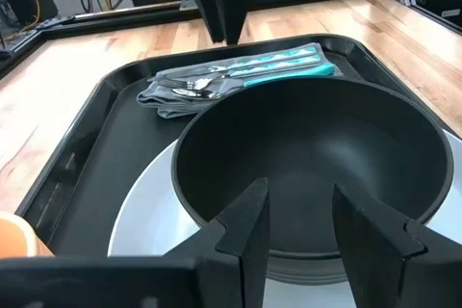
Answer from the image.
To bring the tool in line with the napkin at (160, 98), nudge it left.
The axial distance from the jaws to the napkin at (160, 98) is 0.246 metres.
